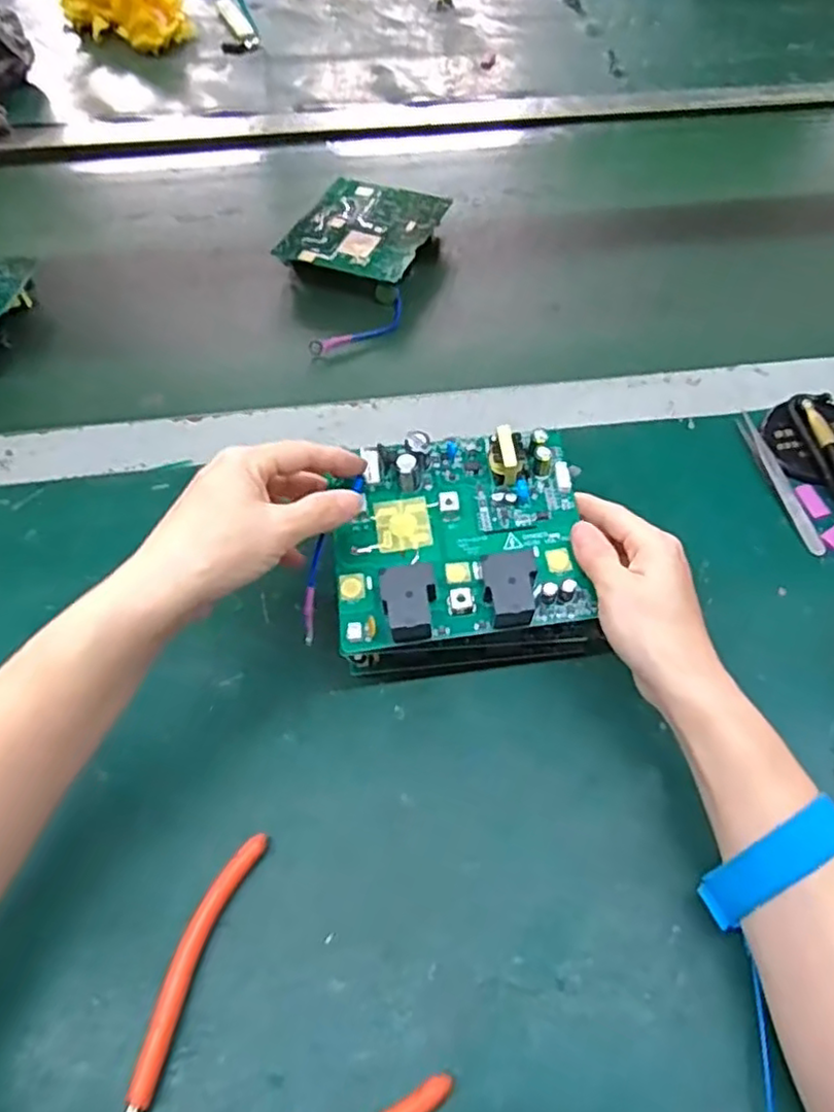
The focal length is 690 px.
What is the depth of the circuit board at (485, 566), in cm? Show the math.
Opposite edges: (335, 591), (594, 591)
True span ≈ 14.1 cm
Span in pixels = 594 - 335 = 259 px
Depth = focal length · true span / span in pixels = 690 · 14.1 / 259 = 37.6 cm
